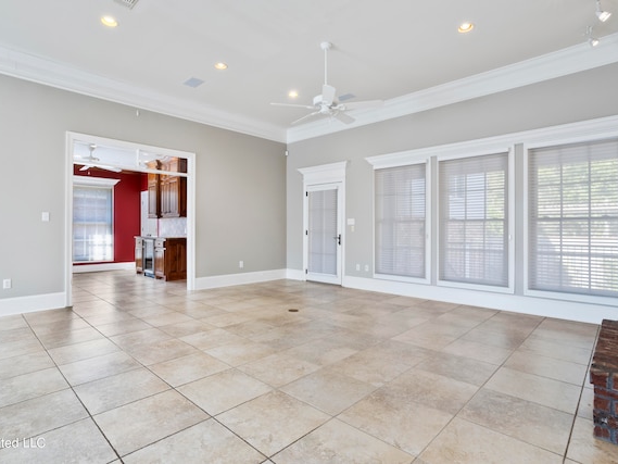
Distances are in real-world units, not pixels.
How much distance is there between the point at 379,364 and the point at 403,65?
4.11m

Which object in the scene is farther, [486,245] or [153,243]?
[153,243]

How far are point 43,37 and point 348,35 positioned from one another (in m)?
3.74

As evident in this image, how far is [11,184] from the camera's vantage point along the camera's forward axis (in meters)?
4.47

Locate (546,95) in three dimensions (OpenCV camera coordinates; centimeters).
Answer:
(332, -192, 482)

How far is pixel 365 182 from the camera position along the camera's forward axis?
6731 mm

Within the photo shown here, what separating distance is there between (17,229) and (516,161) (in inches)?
283

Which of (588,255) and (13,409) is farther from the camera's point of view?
(588,255)

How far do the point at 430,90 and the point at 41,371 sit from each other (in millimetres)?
6285

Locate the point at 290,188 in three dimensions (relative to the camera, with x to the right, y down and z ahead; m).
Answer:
(-0.46, -1.06, 8.15)

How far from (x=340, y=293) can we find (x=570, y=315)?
3.38 m

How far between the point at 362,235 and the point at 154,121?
442 centimetres

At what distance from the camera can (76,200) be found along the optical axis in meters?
9.45

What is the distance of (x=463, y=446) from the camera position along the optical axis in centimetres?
191

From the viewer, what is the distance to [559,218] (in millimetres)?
4754

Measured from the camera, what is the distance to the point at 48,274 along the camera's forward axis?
4.78 meters

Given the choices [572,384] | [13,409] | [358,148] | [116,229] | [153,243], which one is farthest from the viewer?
[116,229]

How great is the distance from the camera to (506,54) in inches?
182

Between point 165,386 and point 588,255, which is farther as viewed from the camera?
point 588,255

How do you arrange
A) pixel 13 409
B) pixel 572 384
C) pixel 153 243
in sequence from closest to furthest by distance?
pixel 13 409 < pixel 572 384 < pixel 153 243

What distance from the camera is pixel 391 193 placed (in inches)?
253

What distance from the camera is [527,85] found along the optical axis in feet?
16.3

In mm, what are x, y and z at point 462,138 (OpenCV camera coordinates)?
(2478, -1516, 5537)
